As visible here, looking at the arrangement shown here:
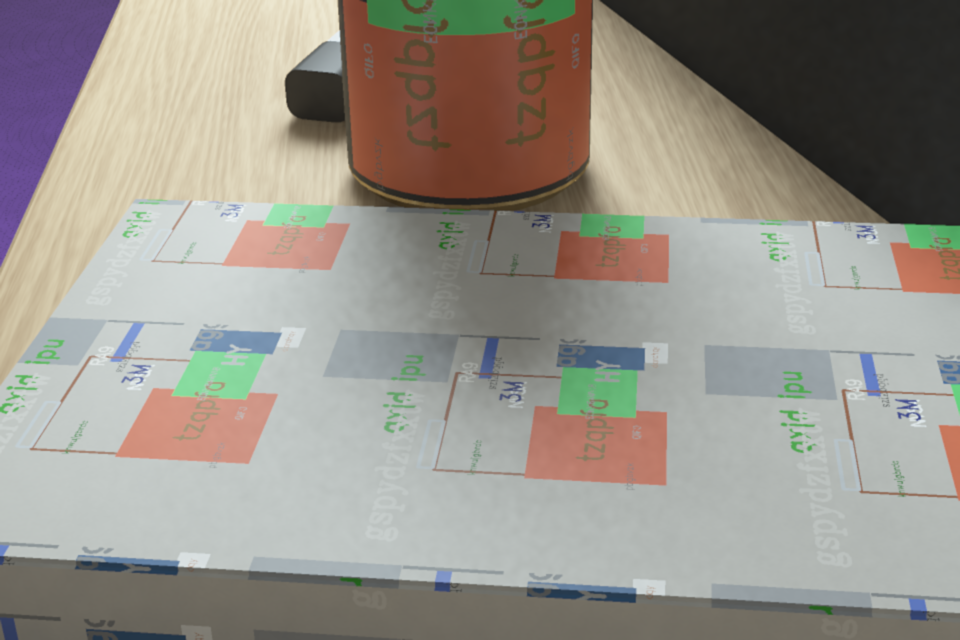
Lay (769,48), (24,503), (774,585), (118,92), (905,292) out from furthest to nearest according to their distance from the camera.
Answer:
(118,92)
(769,48)
(905,292)
(24,503)
(774,585)

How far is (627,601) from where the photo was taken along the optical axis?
0.753ft

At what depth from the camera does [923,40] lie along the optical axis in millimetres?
355

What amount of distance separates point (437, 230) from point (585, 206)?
6.8cm

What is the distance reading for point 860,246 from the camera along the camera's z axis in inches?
12.90

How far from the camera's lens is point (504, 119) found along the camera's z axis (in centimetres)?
37.5

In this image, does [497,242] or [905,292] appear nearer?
[905,292]

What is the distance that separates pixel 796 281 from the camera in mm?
314

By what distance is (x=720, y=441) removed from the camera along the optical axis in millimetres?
264

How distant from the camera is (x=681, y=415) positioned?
0.891ft

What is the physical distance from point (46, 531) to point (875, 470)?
0.138 meters

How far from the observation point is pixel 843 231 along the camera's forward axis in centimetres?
33.4

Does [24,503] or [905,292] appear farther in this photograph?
[905,292]

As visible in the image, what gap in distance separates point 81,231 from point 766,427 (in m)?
0.198

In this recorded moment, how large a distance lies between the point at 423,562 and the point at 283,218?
129mm

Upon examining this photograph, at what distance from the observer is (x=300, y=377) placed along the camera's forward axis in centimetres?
28.5

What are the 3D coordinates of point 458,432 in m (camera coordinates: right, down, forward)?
(-0.004, 0.020, 0.268)

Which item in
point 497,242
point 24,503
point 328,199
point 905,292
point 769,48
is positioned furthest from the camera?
point 769,48

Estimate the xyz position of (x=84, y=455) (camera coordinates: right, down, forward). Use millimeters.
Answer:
(-69, 24, 264)

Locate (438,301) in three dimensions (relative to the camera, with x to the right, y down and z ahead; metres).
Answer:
(-0.008, -0.004, 0.310)

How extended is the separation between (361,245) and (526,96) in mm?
68
